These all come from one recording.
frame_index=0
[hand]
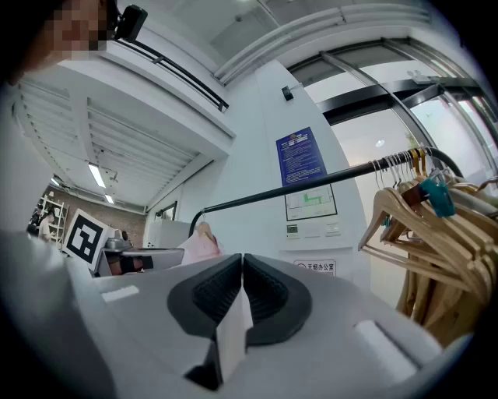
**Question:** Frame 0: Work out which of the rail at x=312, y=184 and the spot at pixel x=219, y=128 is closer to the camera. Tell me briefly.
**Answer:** the rail at x=312, y=184

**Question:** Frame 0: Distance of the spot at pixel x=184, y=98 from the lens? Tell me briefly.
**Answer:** Maybe 2.9 feet.

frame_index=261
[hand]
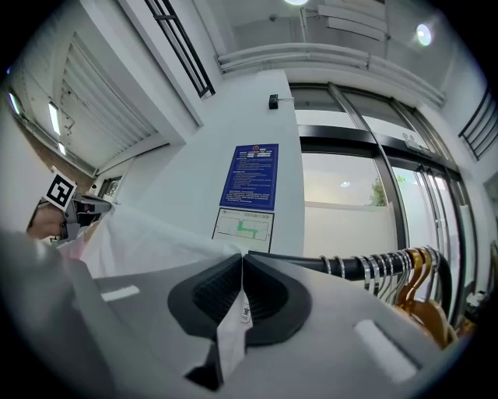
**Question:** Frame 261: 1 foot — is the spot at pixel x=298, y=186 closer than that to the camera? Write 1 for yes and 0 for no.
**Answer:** 0

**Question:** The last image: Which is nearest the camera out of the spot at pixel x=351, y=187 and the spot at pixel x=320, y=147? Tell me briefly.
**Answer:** Going with the spot at pixel x=351, y=187.

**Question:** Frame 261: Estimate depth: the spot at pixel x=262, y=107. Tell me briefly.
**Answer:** 3.1 feet.

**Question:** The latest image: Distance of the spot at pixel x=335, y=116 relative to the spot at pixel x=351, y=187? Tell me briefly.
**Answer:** 3.8 feet

